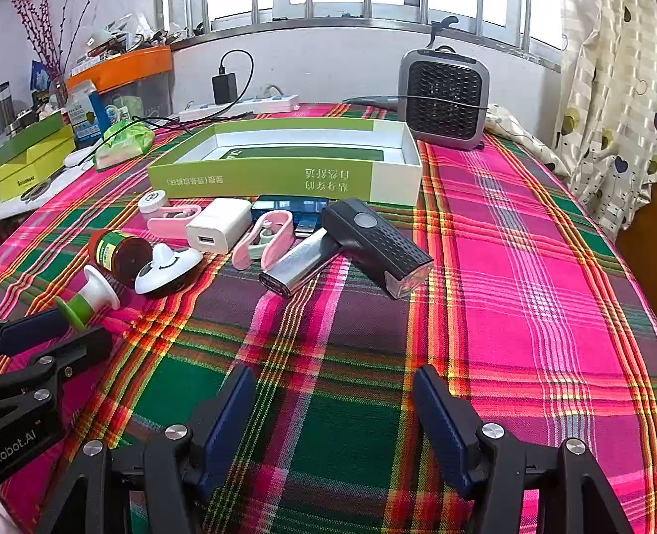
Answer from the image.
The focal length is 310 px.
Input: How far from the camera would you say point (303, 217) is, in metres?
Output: approx. 0.204 m
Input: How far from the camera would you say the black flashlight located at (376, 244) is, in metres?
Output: approx. 0.155 m
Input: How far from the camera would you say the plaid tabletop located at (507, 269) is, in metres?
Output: approx. 0.174 m
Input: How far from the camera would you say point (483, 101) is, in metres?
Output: approx. 0.307 m
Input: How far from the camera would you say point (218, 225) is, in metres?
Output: approx. 0.180 m
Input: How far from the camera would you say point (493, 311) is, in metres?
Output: approx. 0.147 m
